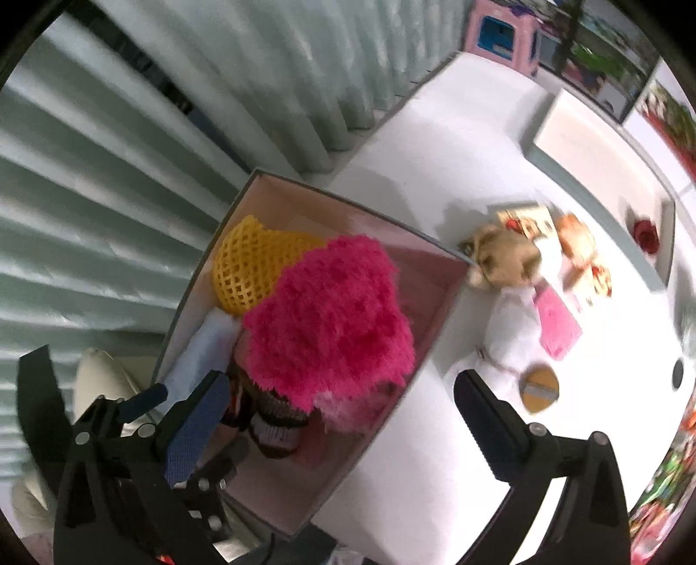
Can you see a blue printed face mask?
nope

Point to the table, then give the depth in inches.
(x=435, y=144), 11.4 inches

